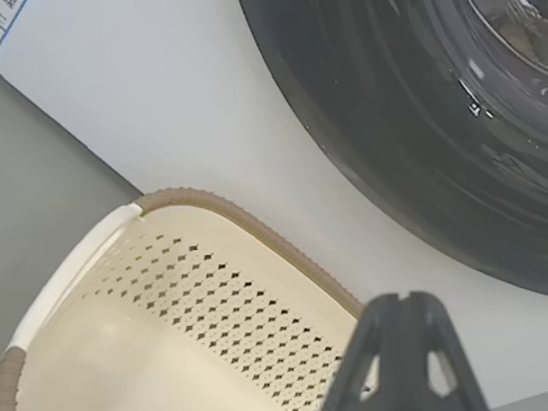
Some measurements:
| range the surface at (162, 114) to the surface at (481, 172) | 0.232 metres |
| depth of the surface at (173, 83) | 0.454 metres |
| the surface at (183, 237) distance to camera | 0.453 metres |
